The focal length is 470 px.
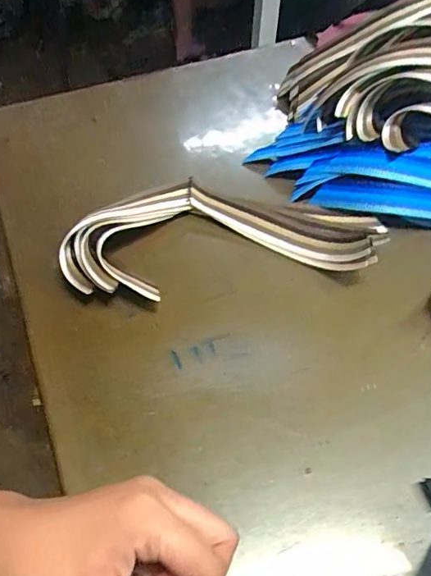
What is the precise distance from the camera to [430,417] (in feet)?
1.086

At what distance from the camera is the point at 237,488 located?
29.3 cm

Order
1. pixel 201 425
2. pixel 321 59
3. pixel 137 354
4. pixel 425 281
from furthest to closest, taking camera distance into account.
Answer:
pixel 321 59
pixel 425 281
pixel 137 354
pixel 201 425

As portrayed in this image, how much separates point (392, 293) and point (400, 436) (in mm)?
127

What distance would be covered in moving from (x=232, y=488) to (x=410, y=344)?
0.596 feet

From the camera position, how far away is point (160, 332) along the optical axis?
1.224ft

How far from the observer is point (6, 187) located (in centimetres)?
60.8

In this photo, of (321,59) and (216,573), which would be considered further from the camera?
(321,59)

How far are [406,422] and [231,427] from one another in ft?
0.407

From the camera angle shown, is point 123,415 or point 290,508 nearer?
point 290,508

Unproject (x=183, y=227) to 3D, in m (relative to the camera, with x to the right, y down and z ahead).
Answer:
(-0.032, -0.055, 0.447)

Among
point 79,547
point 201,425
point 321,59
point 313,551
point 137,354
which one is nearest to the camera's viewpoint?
point 79,547

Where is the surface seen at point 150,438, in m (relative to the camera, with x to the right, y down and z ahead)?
(-0.046, 0.106, 0.314)

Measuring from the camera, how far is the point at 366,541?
27.3 centimetres

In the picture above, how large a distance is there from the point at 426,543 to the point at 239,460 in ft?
0.400

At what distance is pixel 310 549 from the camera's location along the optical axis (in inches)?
10.63

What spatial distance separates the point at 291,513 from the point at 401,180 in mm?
309

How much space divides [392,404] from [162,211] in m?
0.260

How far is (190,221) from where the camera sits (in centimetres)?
45.2

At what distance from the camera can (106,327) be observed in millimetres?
371

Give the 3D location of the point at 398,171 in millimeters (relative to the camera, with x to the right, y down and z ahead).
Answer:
(162, -101, 442)

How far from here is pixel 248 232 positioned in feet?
1.448

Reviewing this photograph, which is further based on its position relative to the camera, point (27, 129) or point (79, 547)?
point (27, 129)
